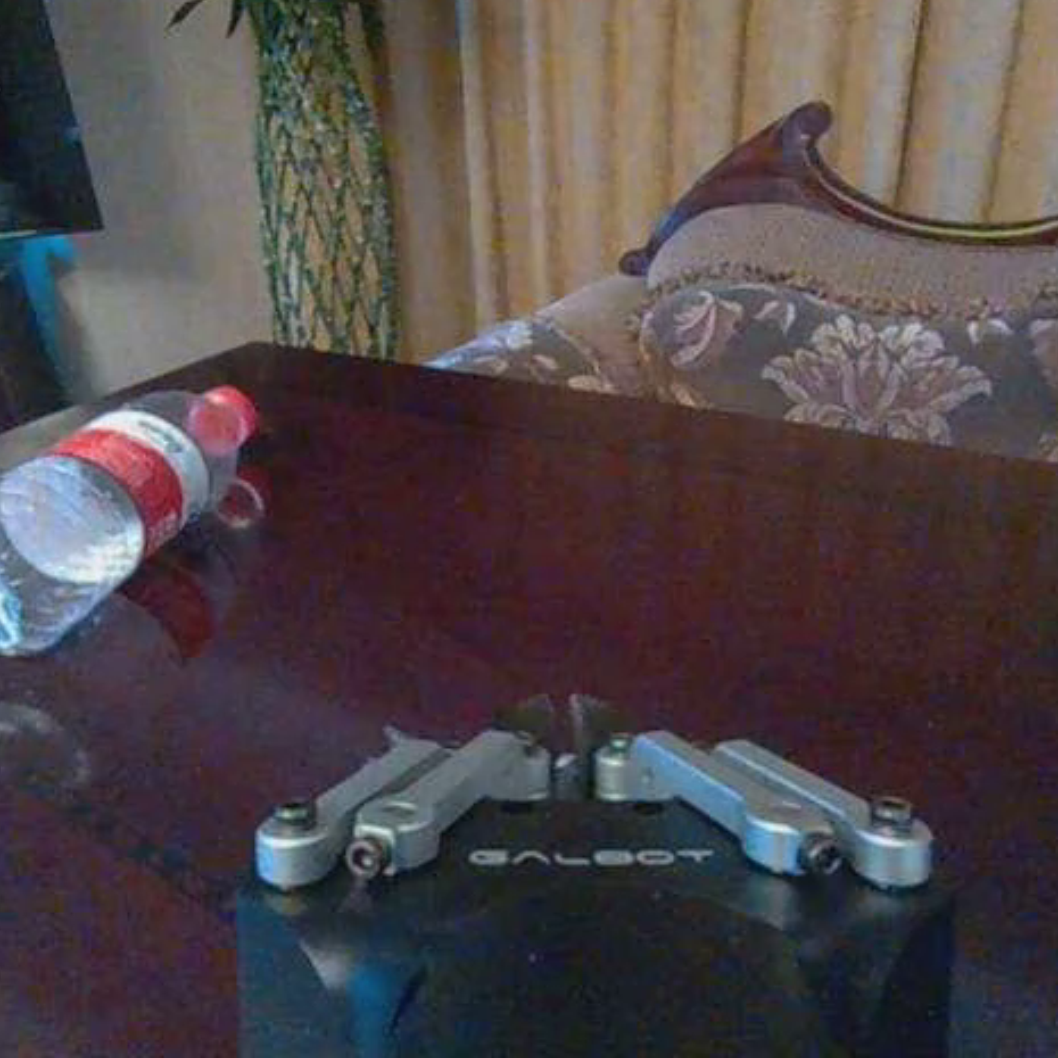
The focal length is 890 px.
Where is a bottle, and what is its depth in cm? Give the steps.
Location: (10, 567)
Edges: (51, 453), (124, 576)
Apparent size = √((124 - 51)² + (576 - 453)²) = 143 px
Actual size ≈ 5.4 cm
Depth = focal length · actual size / apparent size = 890 · 5.4 / 143 = 33.6 cm
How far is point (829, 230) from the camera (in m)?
1.512
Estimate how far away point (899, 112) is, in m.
1.857
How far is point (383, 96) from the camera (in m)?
2.490
